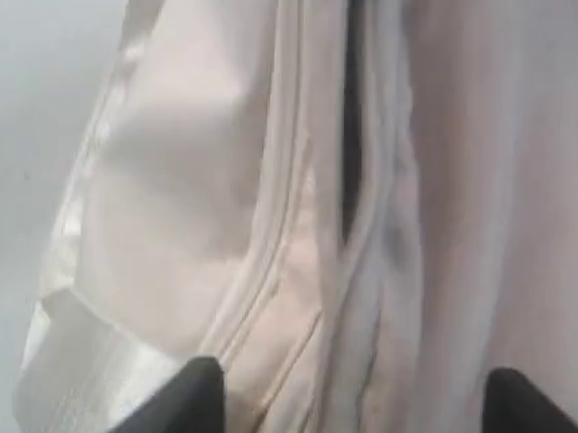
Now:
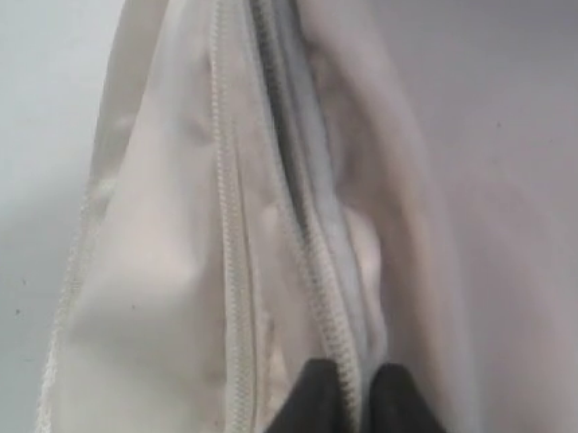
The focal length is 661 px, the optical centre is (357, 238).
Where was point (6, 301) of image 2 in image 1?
[10, 180]
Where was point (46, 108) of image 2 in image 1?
[66, 0]
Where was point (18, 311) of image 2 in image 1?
[20, 190]
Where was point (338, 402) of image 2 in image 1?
on the gripper
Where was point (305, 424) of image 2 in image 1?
on the gripper
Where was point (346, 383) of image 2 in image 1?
moved
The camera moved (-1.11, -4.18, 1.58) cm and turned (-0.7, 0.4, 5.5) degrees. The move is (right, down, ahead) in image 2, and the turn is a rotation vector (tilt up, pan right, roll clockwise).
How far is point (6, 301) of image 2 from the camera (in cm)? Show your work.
In image 1: (10, 180)
Lens distortion: small
Corrected for the turn = (10, 180) rotated by (0.7, -0.4, -5.5) degrees = (-1, 206)
Parallax in y = 206 − 301 = -95 px
Pixels from centre = 206 − 238 = -32 px
Depth = (focal length × move down − pixels from centre × move ahead) ÷ parallax = (661 × (-4.18) − (-32) × 1.58) ÷ (-95) = (-2762.98 − (-50.56)) ÷ (-95) = -2712.42 ÷ (-95) = 28.6 cm
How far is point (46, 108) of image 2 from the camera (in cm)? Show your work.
In image 1: (66, 0)
Lens distortion: small
Corrected for the turn = (66, 0) rotated by (0.7, -0.4, -5.5) degrees = (37, 20)
Parallax in y = 20 − 108 = -88 px
Pixels from centre = 20 − 238 = -218 px
Depth = (focal length × move down − pixels from centre × move ahead) ÷ parallax = (661 × (-4.18) − (-218) × 1.58) ÷ (-88) = (-2762.98 − (-344.44)) ÷ (-88) = -2418.54 ÷ (-88) = 27.5 cm
